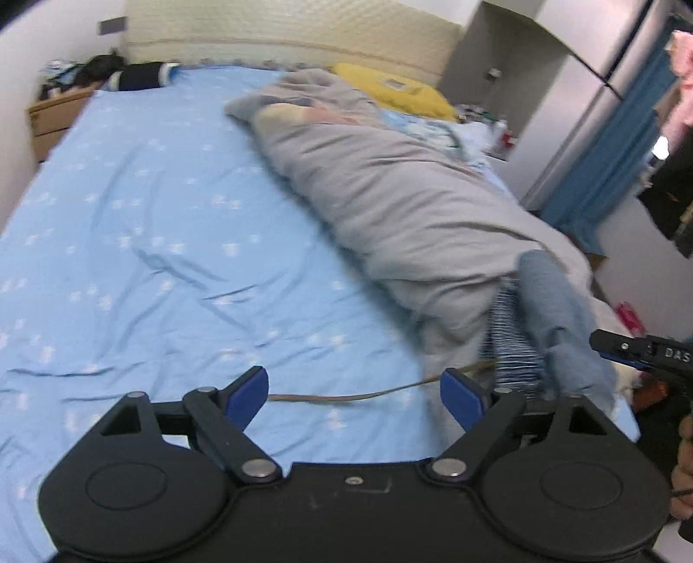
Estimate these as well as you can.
Tell me how far into the scene point (503, 302) sits, measured from the camera. I need it in inches. 15.8 inches.
Depth reading at point (561, 343) (inches)? 12.5 inches.
Does point (197, 223) lie beyond 50 inches of the camera? True or false? False.
